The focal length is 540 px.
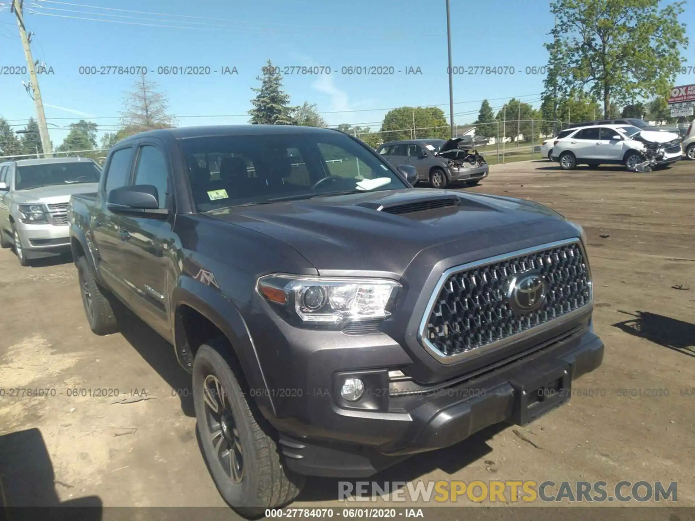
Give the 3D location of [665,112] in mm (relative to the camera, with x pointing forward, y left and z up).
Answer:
(44781, -26346, 12267)

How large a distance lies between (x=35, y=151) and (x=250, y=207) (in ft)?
145

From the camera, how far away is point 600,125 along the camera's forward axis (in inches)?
808

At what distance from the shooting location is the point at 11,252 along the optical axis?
11414mm

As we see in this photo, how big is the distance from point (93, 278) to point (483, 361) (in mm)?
4136

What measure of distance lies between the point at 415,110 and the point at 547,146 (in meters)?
55.2

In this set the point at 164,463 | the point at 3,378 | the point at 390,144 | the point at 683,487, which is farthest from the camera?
the point at 390,144

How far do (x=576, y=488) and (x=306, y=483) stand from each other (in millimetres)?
1405

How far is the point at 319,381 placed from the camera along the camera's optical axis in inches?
82.0

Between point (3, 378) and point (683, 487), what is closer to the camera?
point (683, 487)

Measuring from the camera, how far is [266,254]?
2320mm

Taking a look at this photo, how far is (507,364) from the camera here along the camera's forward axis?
2.45m

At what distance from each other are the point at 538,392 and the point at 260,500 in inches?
53.0

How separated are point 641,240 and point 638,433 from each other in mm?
5834

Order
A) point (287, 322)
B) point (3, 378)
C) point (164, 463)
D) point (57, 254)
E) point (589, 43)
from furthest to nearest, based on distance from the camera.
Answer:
point (589, 43) → point (57, 254) → point (3, 378) → point (164, 463) → point (287, 322)

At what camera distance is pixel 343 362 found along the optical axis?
209cm

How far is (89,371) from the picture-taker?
15.3ft

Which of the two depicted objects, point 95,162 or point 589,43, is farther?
point 589,43

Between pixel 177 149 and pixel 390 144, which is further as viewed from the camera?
pixel 390 144

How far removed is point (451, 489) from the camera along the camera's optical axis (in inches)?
112

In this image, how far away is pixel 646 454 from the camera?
2.99 meters

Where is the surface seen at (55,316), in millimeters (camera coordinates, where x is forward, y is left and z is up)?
(6406, 3460, -658)

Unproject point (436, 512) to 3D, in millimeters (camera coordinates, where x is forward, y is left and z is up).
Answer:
(2688, -440, -1252)
